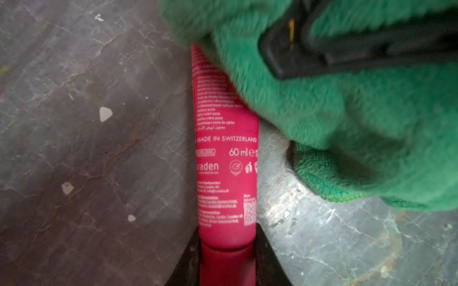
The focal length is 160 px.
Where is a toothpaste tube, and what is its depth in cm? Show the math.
Position in the image: (226, 160)
Opposite edges: (196, 166), (257, 164)
Size in the image = sqrt((257 - 196)^2 + (166 - 164)^2) = 61 px
Real size: about 3.1 cm
Depth = focal length * real size / size in the image = 160 * 3.1 / 61 = 8.1 cm
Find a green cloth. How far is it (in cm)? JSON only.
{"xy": [347, 111], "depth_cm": 5.6}
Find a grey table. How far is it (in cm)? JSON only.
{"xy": [86, 149], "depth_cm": 10.1}
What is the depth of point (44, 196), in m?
0.10
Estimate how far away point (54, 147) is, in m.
0.10
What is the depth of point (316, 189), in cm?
9.6
